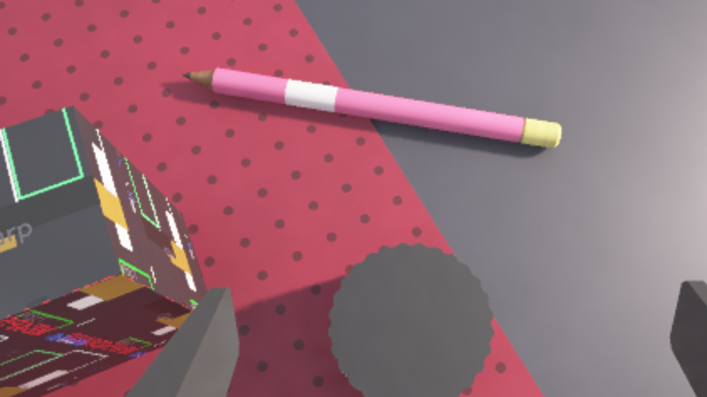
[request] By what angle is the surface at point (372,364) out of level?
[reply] 0°
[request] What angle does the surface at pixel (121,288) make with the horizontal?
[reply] 90°
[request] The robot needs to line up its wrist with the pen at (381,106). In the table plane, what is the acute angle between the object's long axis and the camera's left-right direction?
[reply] 11°
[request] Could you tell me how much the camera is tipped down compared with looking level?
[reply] 72°
